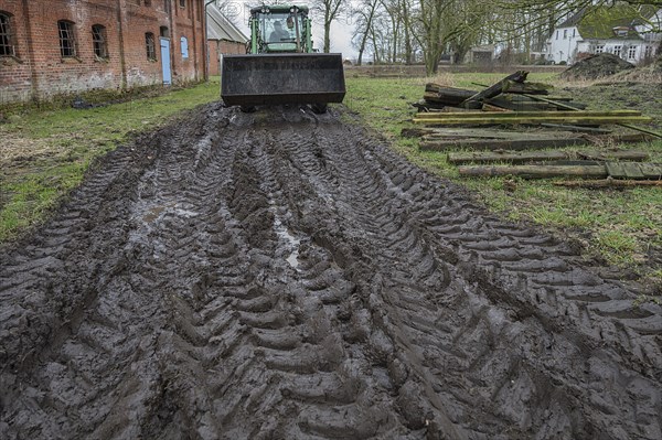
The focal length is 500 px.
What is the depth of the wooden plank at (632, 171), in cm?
680.5
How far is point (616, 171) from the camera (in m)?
6.789
